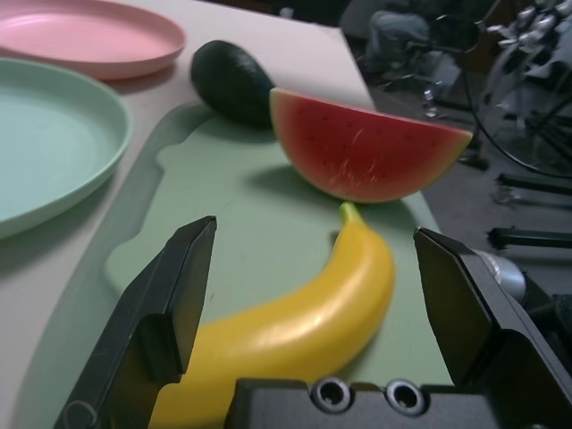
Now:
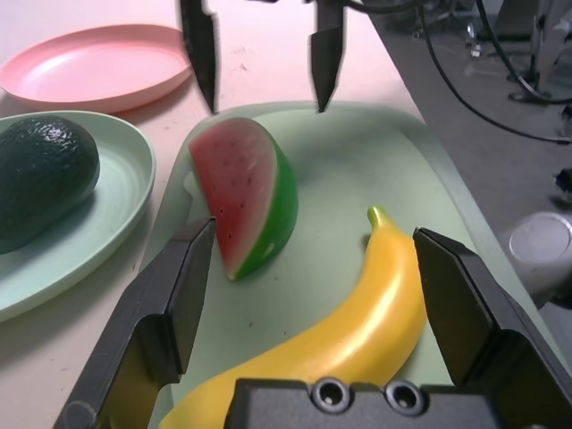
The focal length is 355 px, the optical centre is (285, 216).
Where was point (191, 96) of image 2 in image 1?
[170, 83]
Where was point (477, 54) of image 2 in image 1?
[432, 115]
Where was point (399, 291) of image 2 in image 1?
[366, 277]
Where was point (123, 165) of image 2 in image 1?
[94, 129]
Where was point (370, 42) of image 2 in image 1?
[349, 72]
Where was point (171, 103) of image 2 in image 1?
[151, 83]
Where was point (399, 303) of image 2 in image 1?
[366, 287]
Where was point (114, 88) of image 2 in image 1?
[93, 57]
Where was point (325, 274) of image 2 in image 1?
[291, 262]
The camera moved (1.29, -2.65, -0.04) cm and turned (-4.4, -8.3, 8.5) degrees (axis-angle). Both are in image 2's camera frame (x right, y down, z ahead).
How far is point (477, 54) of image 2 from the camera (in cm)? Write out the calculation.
In image 1: (432, 115)
Lens distortion: small
With the camera's turn undone = (432, 115) rotated by (4.4, 8.3, -8.5) degrees = (481, 49)
Shift in y = 49 − 54 = -5 px, too small to triangulate
Depth ≈ 224.6 cm
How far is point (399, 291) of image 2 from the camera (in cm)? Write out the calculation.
In image 1: (366, 277)
Lens distortion: small
With the camera's turn undone = (366, 277) rotated by (4.4, 8.3, -8.5) degrees = (428, 235)
Shift in y = 235 − 291 = -56 px
Pixels from centre = 235 − 216 = 19 px
Depth = (focal length × move down − pixels from centre × move ahead) ÷ shift = (355 × (-2.65) − 19 × (-0.04)) ÷ (-56) = (-940.75 − (-0.76)) ÷ (-56) = -939.99 ÷ (-56) = 16.8 cm
